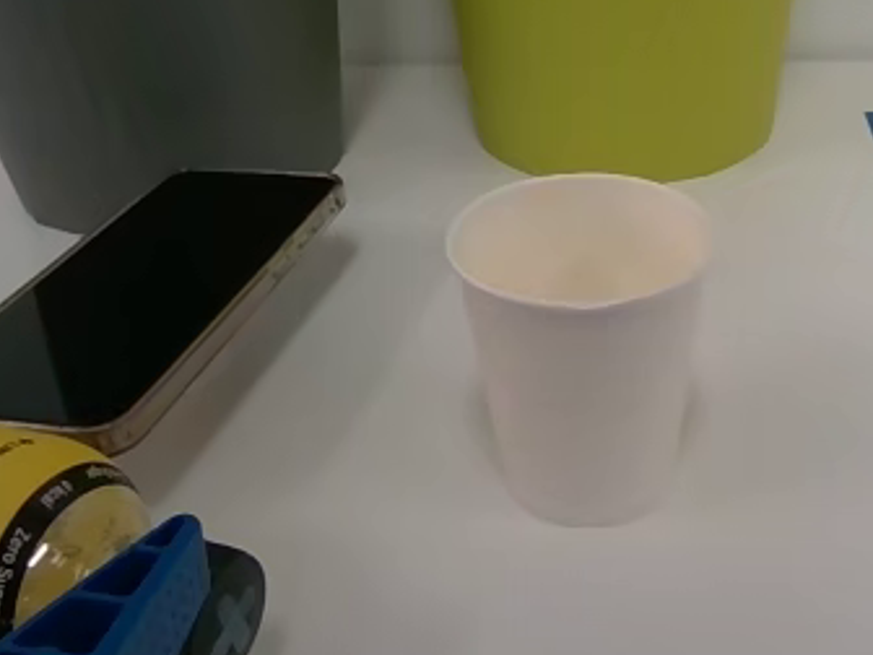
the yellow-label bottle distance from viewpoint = 8.6 inches
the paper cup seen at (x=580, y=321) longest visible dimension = 4.0 inches
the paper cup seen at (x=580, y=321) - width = 2.2 inches
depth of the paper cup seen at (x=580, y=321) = 9.6 inches
